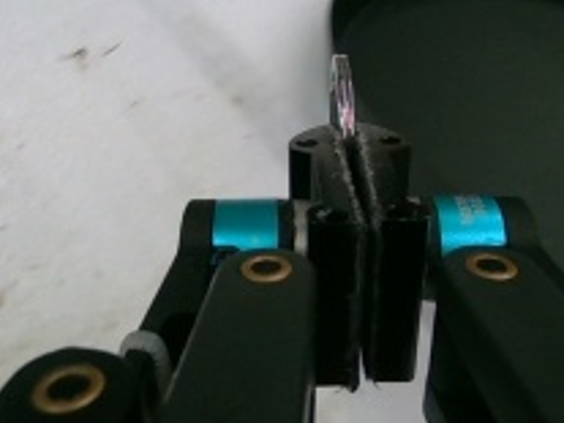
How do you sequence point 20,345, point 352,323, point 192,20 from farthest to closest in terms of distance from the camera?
1. point 192,20
2. point 20,345
3. point 352,323

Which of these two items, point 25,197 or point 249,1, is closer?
point 25,197

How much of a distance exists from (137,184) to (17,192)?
4.3cm

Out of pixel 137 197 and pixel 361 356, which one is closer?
pixel 361 356

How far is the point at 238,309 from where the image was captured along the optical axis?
0.224 feet

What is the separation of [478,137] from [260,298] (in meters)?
0.170

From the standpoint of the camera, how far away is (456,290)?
0.232ft

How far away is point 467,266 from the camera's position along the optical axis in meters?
0.074

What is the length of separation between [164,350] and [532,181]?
6.69 inches

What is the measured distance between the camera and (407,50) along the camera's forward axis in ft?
0.799

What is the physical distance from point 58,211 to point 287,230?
140 mm

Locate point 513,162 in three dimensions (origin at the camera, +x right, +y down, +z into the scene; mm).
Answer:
(83, -18, 211)

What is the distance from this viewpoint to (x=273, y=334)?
6.4cm

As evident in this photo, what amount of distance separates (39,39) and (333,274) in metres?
0.223

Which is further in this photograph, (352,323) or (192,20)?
(192,20)

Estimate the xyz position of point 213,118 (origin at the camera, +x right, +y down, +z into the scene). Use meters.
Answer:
(-0.026, -0.036, 0.230)

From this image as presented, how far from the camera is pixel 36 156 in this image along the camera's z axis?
8.81 inches

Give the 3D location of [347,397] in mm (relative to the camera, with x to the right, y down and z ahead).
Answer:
(19, 53, 169)

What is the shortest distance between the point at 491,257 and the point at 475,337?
0.014 m

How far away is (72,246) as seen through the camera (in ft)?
0.659

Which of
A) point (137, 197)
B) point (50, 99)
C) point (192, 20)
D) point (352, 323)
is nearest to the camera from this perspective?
point (352, 323)

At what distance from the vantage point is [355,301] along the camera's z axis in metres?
0.090

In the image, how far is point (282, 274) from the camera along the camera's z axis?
7.6 cm
